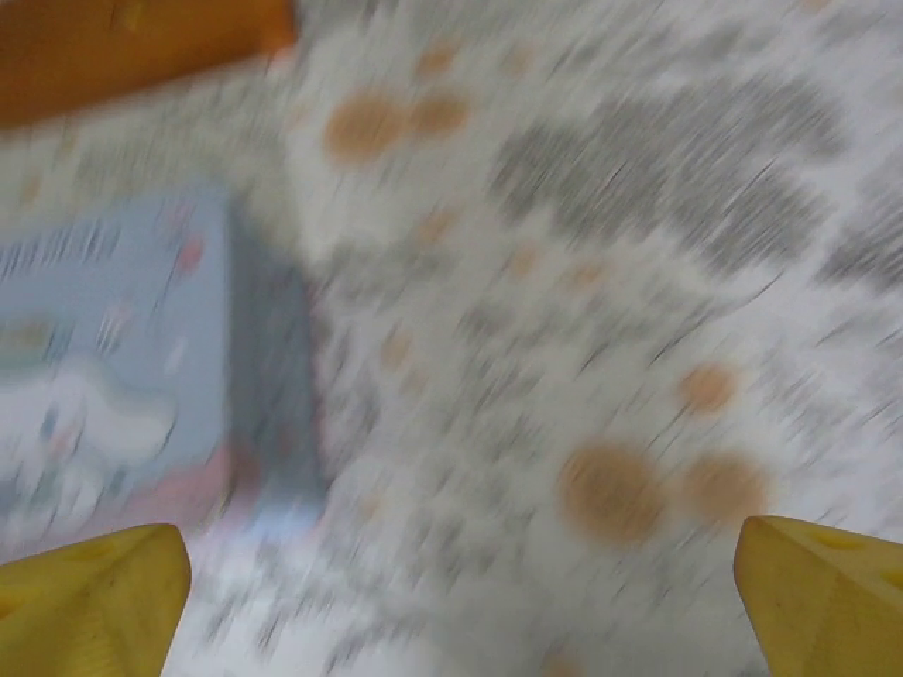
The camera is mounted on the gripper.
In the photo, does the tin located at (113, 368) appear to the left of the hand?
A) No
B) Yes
B

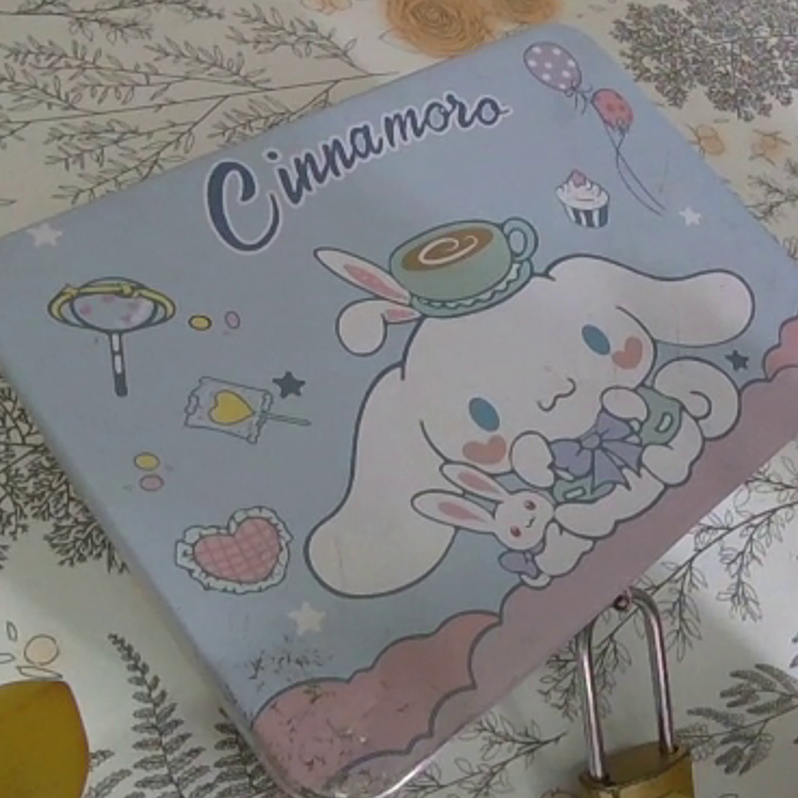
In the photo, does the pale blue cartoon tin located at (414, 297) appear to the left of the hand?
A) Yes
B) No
A

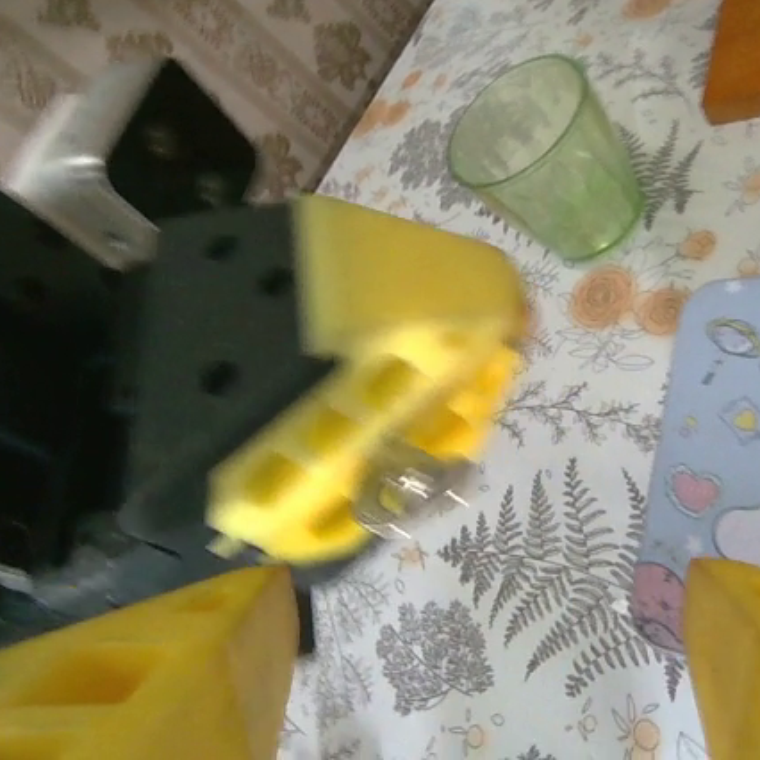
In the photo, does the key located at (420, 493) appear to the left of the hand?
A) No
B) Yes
B

